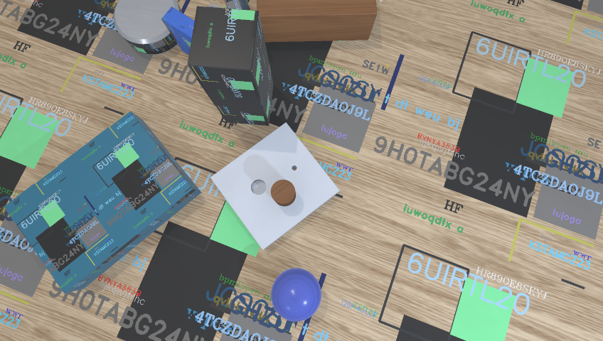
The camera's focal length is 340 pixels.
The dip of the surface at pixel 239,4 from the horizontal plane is 0 deg.
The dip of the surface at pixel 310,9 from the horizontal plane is 0 deg.
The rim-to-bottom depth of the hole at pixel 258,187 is 1cm.
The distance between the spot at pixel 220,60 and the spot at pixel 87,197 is 24cm.
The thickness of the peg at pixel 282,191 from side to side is 3cm.
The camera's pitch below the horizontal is 80 deg.
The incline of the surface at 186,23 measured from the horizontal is 0 deg.
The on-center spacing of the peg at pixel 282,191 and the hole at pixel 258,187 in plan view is 3cm.
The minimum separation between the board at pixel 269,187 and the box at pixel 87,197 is 2cm.
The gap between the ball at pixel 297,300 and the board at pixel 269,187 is 3cm.
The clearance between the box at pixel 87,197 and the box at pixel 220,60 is 8cm.
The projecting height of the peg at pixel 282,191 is 4cm.
